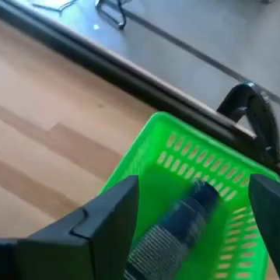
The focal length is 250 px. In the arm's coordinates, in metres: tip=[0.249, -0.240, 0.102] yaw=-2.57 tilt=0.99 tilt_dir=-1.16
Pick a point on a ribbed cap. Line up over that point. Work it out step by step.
Ribbed cap: pixel (205, 194)
Spot straight below the gripper: (162, 232)
Gap right in the image: about 0.033 m
Gap up in the image: about 0.030 m
Image right, in the arm's axes = (cos(yaw), sin(yaw)) = (cos(-2.57), sin(-2.57)) = (-0.841, -0.541)
Image up, in the arm's axes = (-sin(yaw), cos(yaw)) = (0.541, -0.841)
Move = gap right * image right + gap up * image up = 0.033 * (-0.841, -0.541) + 0.030 * (0.541, -0.841) = (-0.012, -0.043) m
New position = tip + move = (0.249, -0.240) + (-0.012, -0.043) = (0.237, -0.283) m
Length of the move = sqrt((-0.012)^2 + (-0.043)^2) = 0.045 m
Lined up before moving (within 0.02 m)? 0.045 >= 0.02, so no
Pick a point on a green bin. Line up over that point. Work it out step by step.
Green bin: pixel (188, 152)
Spot straight below the gripper: (162, 232)
Gap right in the image: about 0.017 m
Gap up in the image: about 0.059 m
Image right, in the arm's axes = (cos(yaw), sin(yaw)) = (cos(-2.57), sin(-2.57)) = (-0.841, -0.541)
Image up, in the arm's axes = (-sin(yaw), cos(yaw)) = (0.541, -0.841)
Move = gap right * image right + gap up * image up = 0.017 * (-0.841, -0.541) + 0.059 * (0.541, -0.841) = (0.018, -0.059) m
New position = tip + move = (0.249, -0.240) + (0.018, -0.059) = (0.267, -0.299) m
Length of the move = sqrt(0.018^2 + (-0.059)^2) = 0.062 m
Lined up before moving (within 0.02 m)? 0.062 >= 0.02, so no
